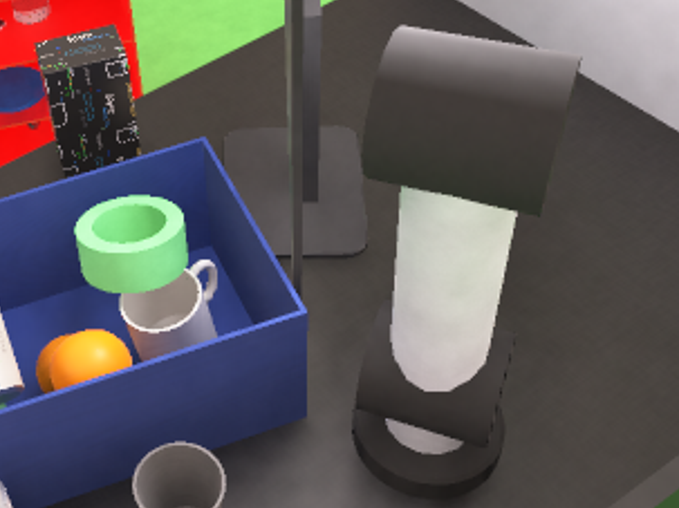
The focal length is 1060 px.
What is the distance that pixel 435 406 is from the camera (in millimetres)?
962

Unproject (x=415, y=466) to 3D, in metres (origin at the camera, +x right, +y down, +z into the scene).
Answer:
(0.067, 0.197, 1.028)

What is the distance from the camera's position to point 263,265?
104.6 centimetres

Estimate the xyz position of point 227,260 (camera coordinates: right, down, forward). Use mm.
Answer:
(-125, 8, 1190)

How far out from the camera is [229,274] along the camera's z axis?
120.1 centimetres

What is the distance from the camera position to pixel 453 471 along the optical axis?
1027 mm

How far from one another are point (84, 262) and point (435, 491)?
1.303 ft

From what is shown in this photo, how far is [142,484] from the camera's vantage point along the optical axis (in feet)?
3.123

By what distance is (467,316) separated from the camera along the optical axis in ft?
2.837

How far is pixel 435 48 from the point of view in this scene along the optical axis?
709mm

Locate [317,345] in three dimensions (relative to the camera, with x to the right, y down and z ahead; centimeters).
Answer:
(-2.5, 9.8, 115.8)

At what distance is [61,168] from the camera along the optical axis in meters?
1.328

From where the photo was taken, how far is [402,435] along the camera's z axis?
40.66 inches
